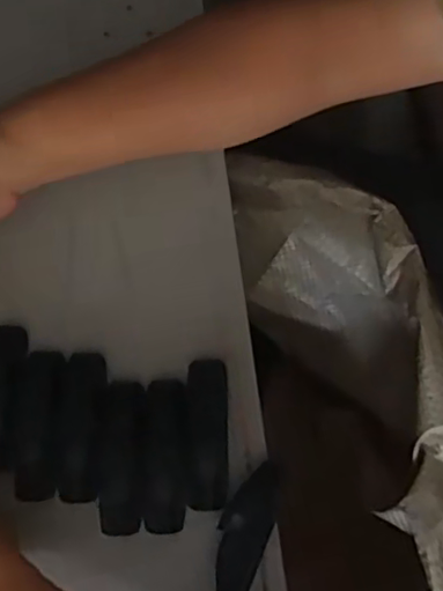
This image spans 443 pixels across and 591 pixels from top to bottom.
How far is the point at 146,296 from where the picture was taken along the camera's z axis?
0.390m

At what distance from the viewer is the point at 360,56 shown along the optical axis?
34.6cm

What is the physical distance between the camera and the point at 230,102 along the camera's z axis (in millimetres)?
363

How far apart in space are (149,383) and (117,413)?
2.5 centimetres

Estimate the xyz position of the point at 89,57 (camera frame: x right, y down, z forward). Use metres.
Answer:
(-0.084, -0.151, 0.412)

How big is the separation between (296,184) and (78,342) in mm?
183

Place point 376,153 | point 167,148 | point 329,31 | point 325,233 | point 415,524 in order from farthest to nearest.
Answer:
point 376,153 → point 325,233 → point 415,524 → point 167,148 → point 329,31

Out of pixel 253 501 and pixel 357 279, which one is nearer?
pixel 253 501

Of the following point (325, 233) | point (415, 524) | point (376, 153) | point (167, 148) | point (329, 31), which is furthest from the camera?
point (376, 153)

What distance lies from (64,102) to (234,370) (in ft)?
0.560

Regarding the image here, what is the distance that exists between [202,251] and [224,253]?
1.3 cm

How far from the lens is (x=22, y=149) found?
1.088 feet

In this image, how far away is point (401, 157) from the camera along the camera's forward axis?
1.959ft

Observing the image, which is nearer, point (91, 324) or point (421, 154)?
point (91, 324)

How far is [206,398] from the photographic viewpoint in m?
0.364

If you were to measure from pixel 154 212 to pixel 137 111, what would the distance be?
0.066 m

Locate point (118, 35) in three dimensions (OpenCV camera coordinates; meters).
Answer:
(-0.066, -0.166, 0.415)

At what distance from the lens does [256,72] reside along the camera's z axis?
0.352 meters

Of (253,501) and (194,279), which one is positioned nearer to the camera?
(253,501)

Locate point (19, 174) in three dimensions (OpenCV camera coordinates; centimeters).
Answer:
(-10.3, -6.2, 33.7)

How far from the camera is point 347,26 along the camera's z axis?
0.331 metres

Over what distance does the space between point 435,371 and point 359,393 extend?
136 mm

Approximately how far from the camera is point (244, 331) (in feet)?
1.273
